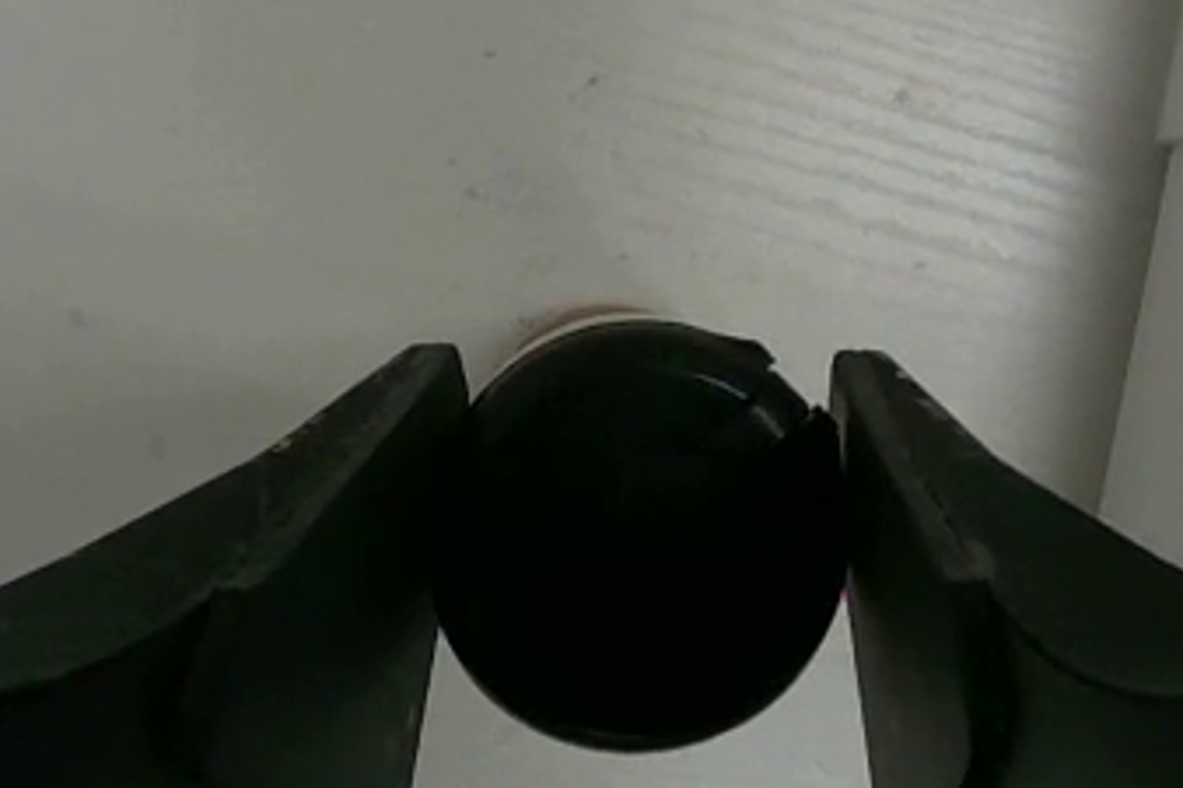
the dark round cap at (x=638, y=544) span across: 1.5 in
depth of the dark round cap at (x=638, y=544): 5.0 in
